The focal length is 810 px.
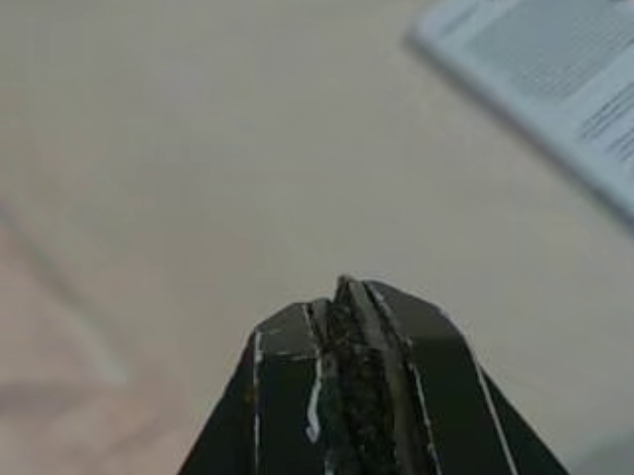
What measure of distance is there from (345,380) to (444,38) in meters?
0.410

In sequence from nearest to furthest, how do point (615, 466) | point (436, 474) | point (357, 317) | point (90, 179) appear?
point (436, 474) → point (357, 317) → point (615, 466) → point (90, 179)

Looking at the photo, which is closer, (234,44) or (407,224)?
(407,224)

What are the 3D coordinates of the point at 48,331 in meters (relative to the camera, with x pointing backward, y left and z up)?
(-0.278, 0.096, -0.034)

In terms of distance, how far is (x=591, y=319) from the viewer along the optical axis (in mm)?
385

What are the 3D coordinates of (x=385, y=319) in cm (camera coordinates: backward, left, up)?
(-8.7, -0.7, -0.9)

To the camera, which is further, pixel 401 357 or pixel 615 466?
pixel 615 466

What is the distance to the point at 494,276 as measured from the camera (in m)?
0.395

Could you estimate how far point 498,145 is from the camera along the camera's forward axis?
1.410 feet

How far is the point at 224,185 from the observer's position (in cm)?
42.3

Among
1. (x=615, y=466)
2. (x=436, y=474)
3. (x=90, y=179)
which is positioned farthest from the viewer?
(x=90, y=179)

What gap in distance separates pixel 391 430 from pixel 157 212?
0.357m

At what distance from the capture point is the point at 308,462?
0.223 feet

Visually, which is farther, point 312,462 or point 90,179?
point 90,179

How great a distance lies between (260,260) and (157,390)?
11.9 cm

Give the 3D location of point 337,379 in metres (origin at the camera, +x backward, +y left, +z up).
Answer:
(-0.078, -0.002, -0.014)

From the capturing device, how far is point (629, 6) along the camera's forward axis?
0.458 meters

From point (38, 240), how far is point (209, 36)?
0.522 ft

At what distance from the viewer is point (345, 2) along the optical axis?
1.576 feet

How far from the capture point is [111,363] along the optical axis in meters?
0.287

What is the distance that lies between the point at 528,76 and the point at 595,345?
0.154 meters

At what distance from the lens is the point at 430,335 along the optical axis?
0.083m
